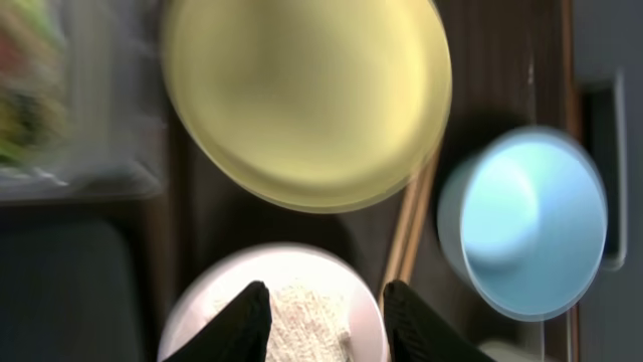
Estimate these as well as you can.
**Question:** the move, not forward, that aims the claw at the yellow plate at pixel (308, 79)? No need to be exact.
**Answer:** Translate 10 millimetres left and 36 millimetres up.

**Question:** If the hand keeps moving straight where it points, how far until the fingertips are level with the yellow plate at pixel (308, 79)? No need to be exact.
**Answer:** 166 millimetres along the approach axis.

